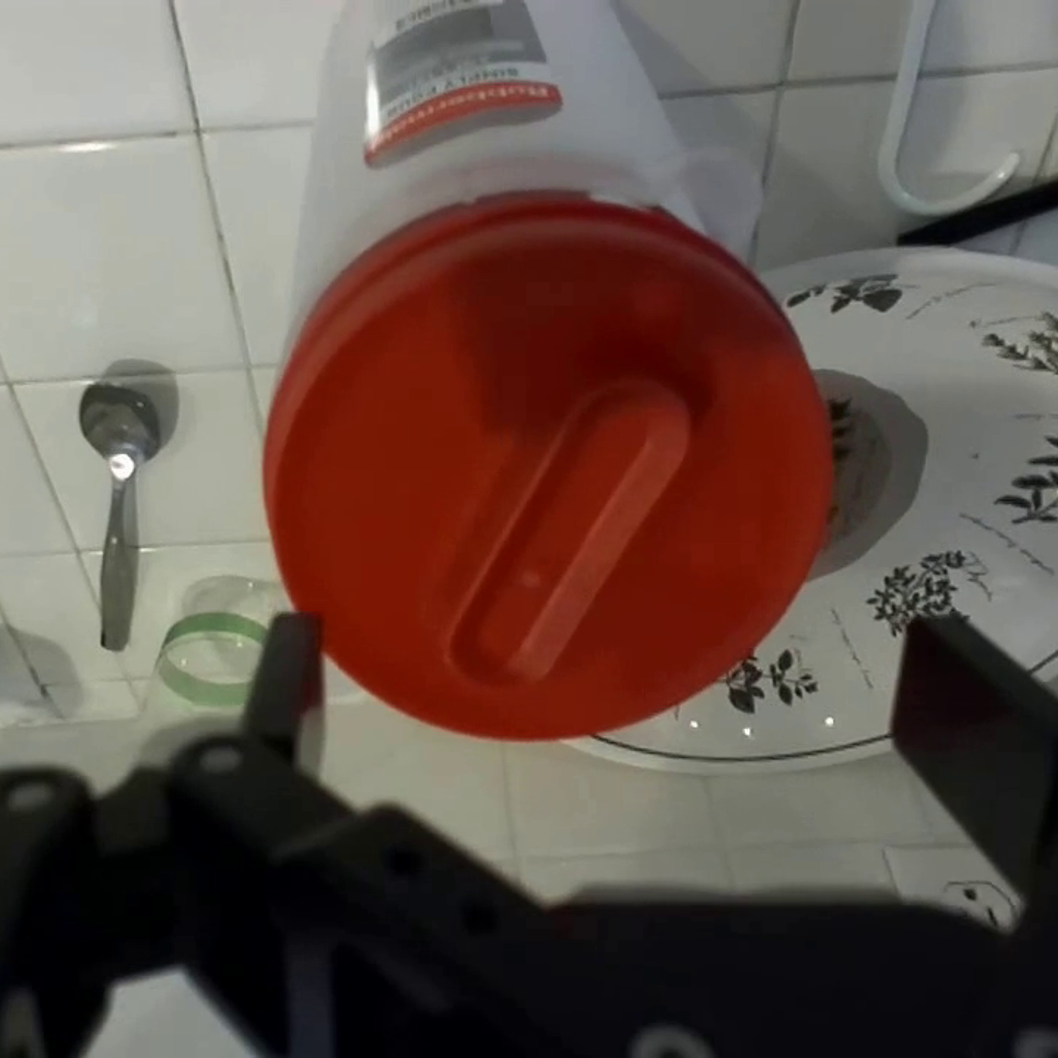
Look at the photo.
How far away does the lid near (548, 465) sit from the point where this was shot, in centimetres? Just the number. 20.4
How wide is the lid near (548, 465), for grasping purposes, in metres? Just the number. 0.111
